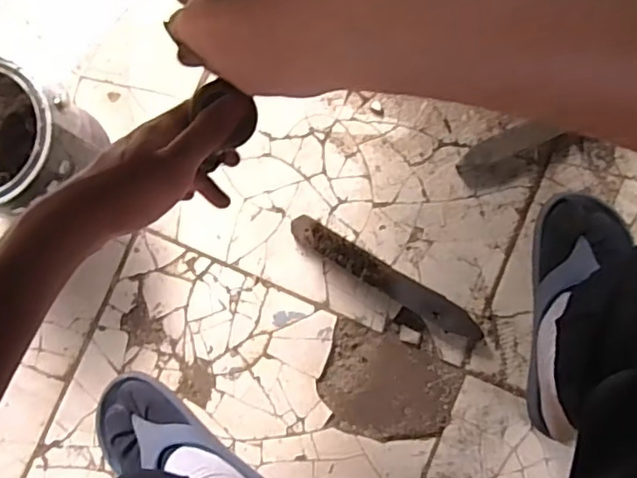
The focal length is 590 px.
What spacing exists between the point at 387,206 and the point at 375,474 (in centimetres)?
29.3

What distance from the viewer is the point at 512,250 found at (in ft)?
2.176

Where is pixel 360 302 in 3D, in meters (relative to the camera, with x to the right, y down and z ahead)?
(0.047, 0.072, 0.669)

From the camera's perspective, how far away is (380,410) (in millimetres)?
655

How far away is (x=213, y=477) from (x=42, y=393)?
25.3 centimetres

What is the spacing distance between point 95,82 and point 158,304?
279 millimetres

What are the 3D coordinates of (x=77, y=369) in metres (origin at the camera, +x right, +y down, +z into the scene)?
(-0.278, 0.151, 0.668)

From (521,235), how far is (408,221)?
0.408ft

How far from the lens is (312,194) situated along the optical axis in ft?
2.243

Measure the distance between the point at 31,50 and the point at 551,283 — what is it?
65.2 centimetres

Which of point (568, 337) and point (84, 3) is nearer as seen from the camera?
point (568, 337)

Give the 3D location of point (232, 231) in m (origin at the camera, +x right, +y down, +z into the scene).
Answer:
(-0.101, -0.009, 0.682)

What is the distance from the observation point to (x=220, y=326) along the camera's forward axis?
67.0cm

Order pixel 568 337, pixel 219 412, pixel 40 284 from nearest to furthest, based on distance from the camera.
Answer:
pixel 40 284, pixel 568 337, pixel 219 412

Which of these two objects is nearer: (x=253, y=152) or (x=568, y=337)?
(x=568, y=337)

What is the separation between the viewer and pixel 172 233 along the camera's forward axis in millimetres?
685

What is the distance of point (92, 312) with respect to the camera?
677 mm

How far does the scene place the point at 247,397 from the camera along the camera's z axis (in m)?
0.657

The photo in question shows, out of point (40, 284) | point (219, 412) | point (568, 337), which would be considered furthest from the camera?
point (219, 412)

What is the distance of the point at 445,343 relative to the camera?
0.655 metres

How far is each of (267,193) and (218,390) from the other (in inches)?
9.07

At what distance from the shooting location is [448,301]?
0.653 m
